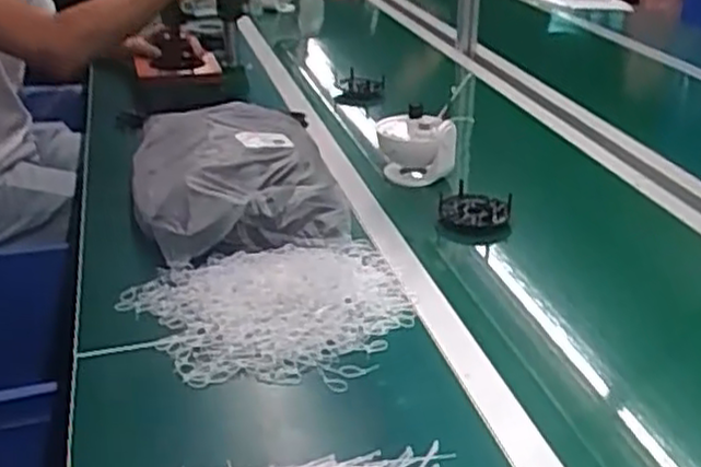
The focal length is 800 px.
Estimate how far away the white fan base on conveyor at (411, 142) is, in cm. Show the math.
Edges: (416, 105), (416, 188)
Physical size ≈ 13.0 cm
Apparent size = 188 - 105 = 83 px
Depth = focal length × physical size / apparent size = 800 × 13.0 / 83 = 125.3 cm
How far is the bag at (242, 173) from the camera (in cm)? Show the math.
Edges: (132, 196), (346, 197)
Physical size ≈ 29.0 cm
Apparent size = √((346 - 132)² + (197 - 196)²) = 214 px
Depth = focal length × physical size / apparent size = 800 × 29.0 / 214 = 108.4 cm
